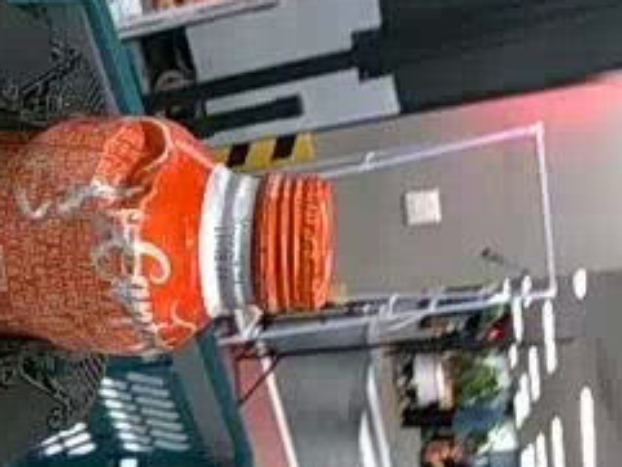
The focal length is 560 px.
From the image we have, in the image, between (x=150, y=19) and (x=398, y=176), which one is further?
(x=398, y=176)

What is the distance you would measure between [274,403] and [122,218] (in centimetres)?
370.3

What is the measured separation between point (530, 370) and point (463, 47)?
5614 millimetres

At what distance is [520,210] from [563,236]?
0.637 ft

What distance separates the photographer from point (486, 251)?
6.504 ft

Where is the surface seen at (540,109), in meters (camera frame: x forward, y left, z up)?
(1.947, -0.800, 0.433)

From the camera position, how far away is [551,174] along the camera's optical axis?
6.602 ft

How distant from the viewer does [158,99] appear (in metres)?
1.374

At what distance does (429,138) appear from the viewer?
81.39 inches

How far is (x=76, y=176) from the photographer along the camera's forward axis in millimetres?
127

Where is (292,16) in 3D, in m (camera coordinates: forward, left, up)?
(2.014, 0.066, 0.784)

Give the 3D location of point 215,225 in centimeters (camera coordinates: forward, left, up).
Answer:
(13.4, 2.3, 0.2)

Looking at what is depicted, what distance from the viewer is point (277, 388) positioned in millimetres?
3709

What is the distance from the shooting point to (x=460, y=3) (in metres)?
1.223

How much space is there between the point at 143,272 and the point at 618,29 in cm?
137.3

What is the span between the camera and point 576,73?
4.280 feet

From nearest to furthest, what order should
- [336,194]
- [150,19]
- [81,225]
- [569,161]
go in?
1. [81,225]
2. [150,19]
3. [569,161]
4. [336,194]

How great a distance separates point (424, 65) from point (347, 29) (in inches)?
30.92

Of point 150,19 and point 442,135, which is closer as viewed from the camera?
point 150,19

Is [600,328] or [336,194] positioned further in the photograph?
[600,328]

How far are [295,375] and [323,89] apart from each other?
253.9cm

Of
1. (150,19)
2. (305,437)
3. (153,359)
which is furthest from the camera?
(305,437)

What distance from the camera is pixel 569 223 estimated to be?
6.770 feet
